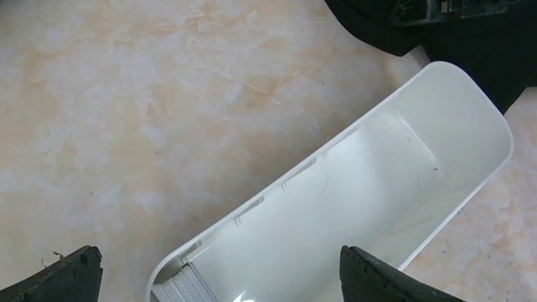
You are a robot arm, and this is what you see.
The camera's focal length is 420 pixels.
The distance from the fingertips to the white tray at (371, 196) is 27 cm.
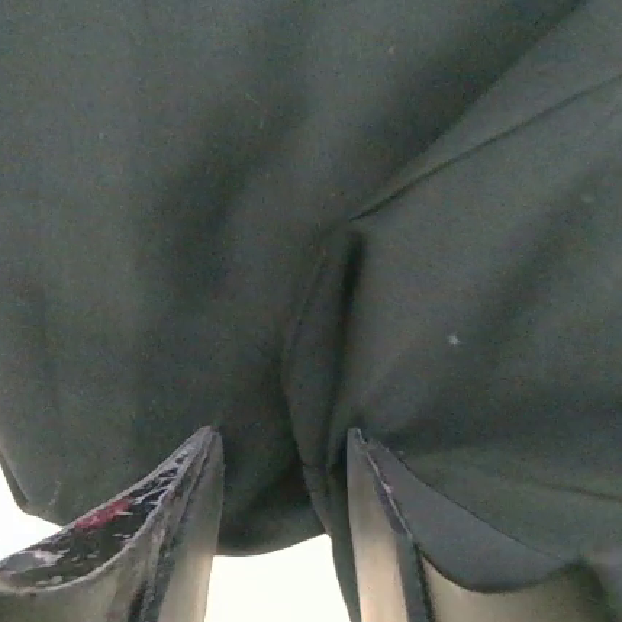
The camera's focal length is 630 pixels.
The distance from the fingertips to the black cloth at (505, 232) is 7 cm.
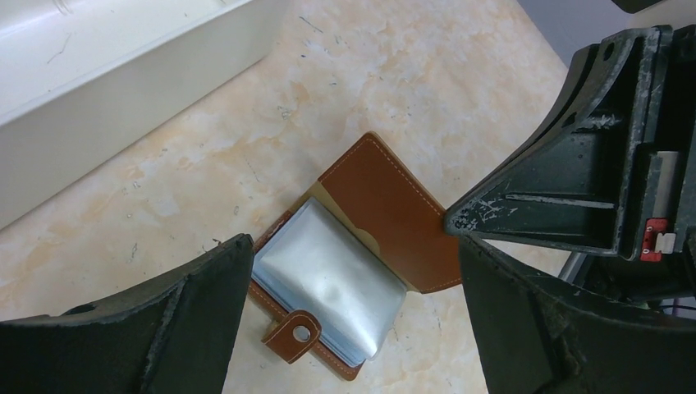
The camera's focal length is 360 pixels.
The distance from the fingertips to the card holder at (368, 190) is 7 cm.
